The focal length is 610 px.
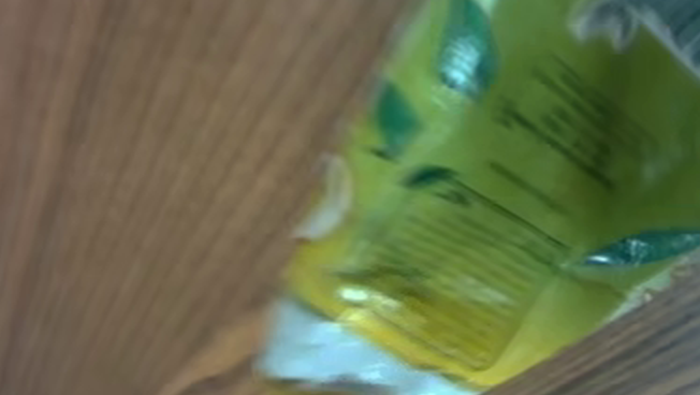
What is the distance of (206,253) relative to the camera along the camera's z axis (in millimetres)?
196

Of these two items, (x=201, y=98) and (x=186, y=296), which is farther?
(x=186, y=296)

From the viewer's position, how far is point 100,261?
0.721 ft

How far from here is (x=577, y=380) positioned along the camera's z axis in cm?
15.1

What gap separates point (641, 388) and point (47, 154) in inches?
7.67

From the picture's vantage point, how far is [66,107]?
0.660 feet

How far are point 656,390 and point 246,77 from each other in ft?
0.438

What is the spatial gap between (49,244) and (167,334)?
0.177 feet

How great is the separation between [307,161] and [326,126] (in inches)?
0.47

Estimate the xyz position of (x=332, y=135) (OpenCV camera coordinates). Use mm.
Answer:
(-4, -16, 161)

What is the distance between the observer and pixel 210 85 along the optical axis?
0.173m

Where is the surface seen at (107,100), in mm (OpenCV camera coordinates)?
(-71, -28, 192)

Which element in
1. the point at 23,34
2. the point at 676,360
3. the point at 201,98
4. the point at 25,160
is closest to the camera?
the point at 676,360

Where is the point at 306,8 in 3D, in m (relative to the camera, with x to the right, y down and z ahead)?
(-0.010, -0.046, 0.153)

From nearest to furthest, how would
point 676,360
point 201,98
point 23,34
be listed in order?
point 676,360
point 201,98
point 23,34

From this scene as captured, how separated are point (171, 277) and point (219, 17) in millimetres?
88

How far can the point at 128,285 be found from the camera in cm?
21.8

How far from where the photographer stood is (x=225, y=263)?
7.62 inches

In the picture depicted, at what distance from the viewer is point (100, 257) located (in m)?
0.219

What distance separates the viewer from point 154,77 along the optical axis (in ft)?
0.595

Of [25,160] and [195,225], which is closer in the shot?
[195,225]
